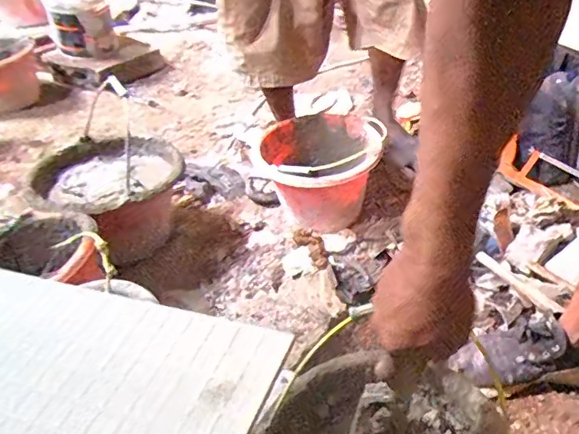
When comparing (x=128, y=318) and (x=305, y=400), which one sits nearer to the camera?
(x=128, y=318)

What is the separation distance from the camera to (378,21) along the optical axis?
3.696 ft

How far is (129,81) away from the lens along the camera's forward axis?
1807mm

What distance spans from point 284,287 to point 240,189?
0.466 m

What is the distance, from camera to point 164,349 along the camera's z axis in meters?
0.470

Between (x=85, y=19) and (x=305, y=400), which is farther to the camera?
(x=85, y=19)

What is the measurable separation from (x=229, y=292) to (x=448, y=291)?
29.79 inches

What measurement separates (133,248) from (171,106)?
68.4cm

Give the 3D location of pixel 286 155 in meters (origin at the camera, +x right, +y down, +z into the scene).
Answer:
(-0.002, -0.150, 1.269)

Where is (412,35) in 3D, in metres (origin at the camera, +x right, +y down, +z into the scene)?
(0.271, -0.400, 1.101)

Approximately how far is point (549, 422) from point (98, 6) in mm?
1805

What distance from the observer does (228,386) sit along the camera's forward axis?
426 millimetres

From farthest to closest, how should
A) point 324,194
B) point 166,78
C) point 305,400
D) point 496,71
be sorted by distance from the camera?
point 166,78, point 324,194, point 305,400, point 496,71

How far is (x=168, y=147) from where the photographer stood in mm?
1192

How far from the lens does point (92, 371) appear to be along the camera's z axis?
0.473 meters

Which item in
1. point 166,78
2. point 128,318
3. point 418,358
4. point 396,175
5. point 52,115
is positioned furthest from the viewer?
point 166,78

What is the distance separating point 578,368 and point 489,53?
24.77 inches

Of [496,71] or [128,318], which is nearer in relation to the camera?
[496,71]

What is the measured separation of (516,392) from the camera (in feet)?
2.478

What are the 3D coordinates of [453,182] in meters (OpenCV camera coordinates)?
(0.125, -0.026, 0.380)

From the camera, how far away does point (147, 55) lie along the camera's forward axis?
190.2 centimetres

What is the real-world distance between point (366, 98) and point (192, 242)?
83.9 cm

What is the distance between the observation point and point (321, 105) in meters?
1.730
